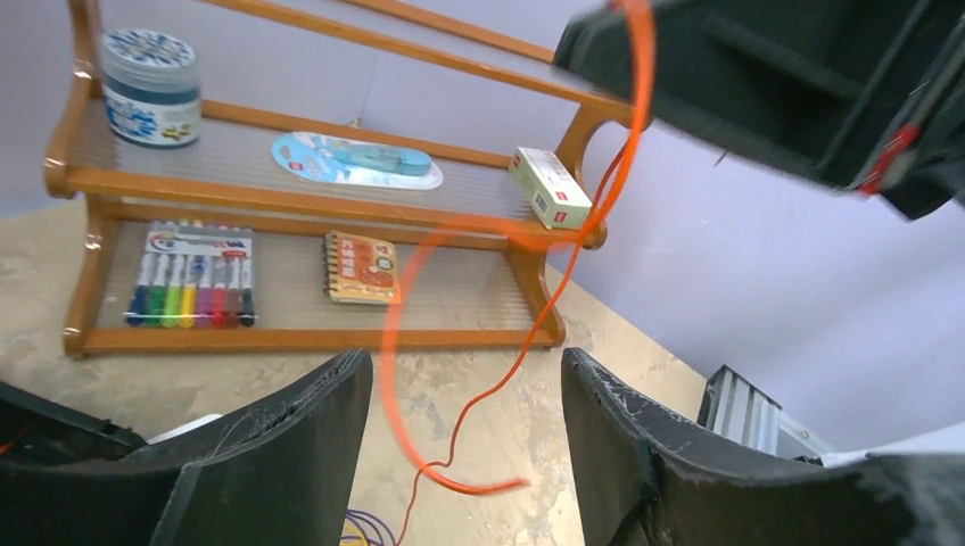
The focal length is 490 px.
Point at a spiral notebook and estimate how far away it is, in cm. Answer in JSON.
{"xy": [360, 256], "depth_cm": 57.9}
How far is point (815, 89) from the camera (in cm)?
13.2
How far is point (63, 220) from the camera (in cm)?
49.3
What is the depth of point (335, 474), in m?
0.112
